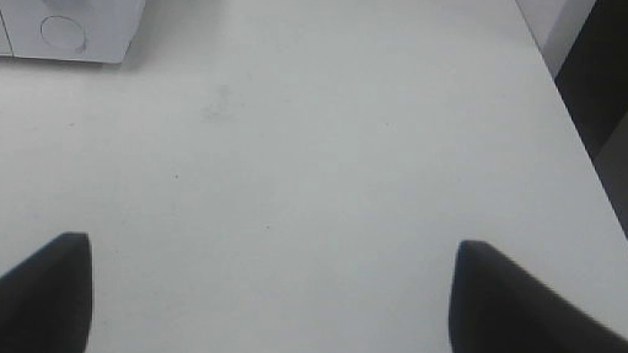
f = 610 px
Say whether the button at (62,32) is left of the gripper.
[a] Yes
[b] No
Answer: a
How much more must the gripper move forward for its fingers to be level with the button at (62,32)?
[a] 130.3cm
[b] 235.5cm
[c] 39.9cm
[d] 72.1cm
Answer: c
